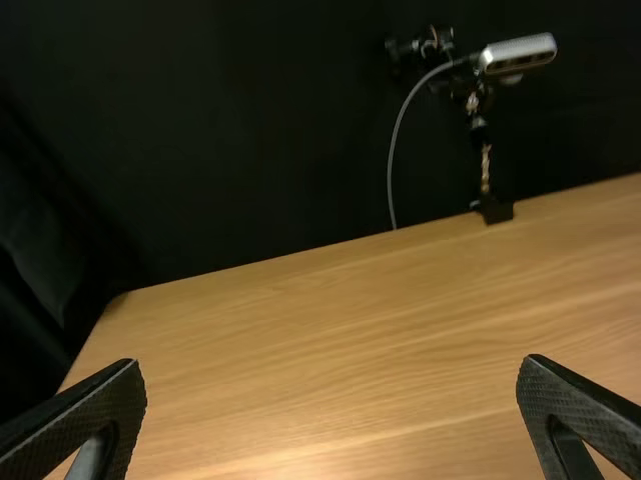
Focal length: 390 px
- the spot at pixel x=149, y=258 z-depth: 768 millimeters
- the spot at pixel x=545, y=412 z-depth: 70 millimeters
- the spot at pixel x=198, y=248 z-depth: 764 millimeters
